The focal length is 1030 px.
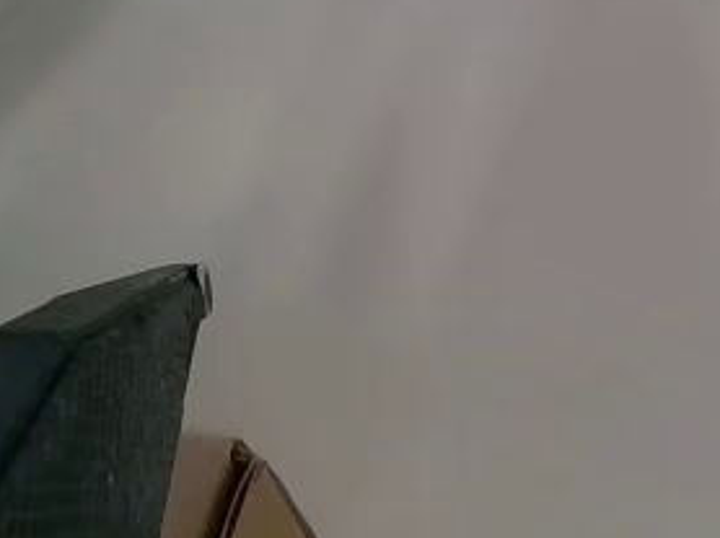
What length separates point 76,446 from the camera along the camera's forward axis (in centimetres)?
7.7

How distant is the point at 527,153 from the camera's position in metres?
0.232

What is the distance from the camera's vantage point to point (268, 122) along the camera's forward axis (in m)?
0.252

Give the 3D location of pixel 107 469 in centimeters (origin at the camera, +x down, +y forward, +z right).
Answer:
(1.5, 8.2, -1.9)

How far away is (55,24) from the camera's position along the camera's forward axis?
0.287 meters

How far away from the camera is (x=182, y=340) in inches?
4.01

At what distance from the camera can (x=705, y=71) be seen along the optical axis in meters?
0.236

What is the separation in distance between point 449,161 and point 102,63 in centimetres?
9.9

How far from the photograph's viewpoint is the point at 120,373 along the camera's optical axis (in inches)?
3.39

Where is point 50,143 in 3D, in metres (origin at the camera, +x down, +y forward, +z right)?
(-0.031, 0.262, -0.074)

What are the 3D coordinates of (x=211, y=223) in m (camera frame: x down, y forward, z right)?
(-0.010, 0.238, -0.033)

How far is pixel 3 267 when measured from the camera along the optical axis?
243mm

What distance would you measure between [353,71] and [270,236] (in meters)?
0.052

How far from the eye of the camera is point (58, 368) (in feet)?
0.247
